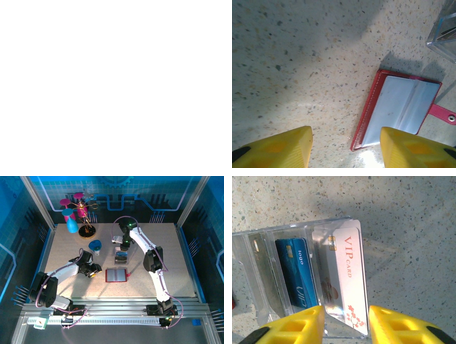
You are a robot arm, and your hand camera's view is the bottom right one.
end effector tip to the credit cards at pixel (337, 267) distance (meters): 0.03
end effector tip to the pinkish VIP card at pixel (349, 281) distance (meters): 0.02
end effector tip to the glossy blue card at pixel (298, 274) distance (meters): 0.06
